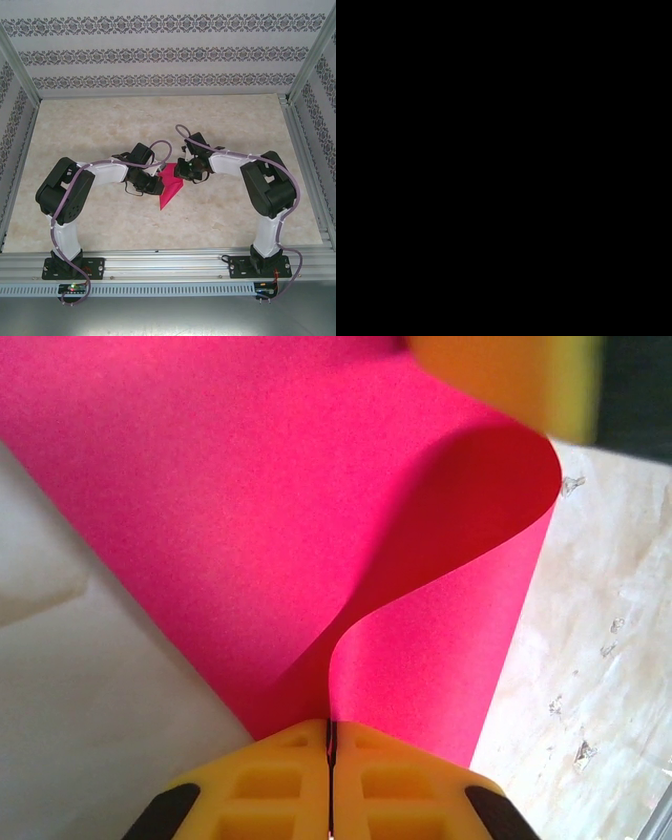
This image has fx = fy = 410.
Q1. What three-part shift, in the hand's frame, reaches the paper at (263,493)? Give it in millimetres. Tell me briefly.
A1. Move the gripper 13 mm to the left, 55 mm up and 7 mm forward.

